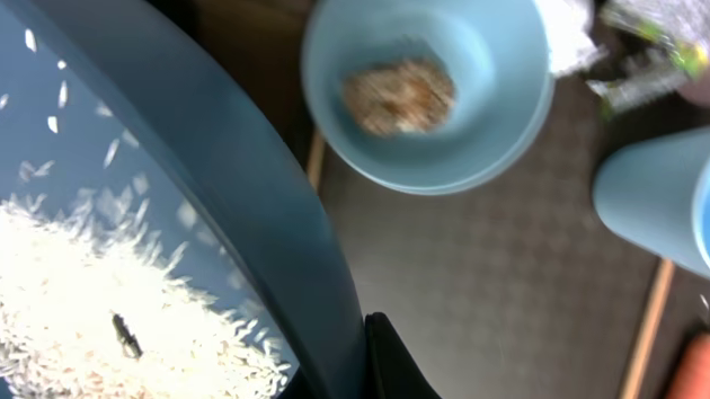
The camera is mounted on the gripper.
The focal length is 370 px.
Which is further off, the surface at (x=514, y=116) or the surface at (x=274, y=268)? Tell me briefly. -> The surface at (x=514, y=116) is farther.
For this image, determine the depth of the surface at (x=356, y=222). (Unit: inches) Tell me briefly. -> That's 9.1 in.
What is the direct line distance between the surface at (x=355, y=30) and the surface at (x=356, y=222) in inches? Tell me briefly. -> roughly 4.4 in
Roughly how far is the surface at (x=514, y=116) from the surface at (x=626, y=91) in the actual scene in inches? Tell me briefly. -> That's roughly 3.2 in.
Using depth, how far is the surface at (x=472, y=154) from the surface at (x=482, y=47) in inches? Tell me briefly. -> Straight line: 2.5 in.
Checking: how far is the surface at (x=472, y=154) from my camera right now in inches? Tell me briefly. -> Approximately 7.7 in.
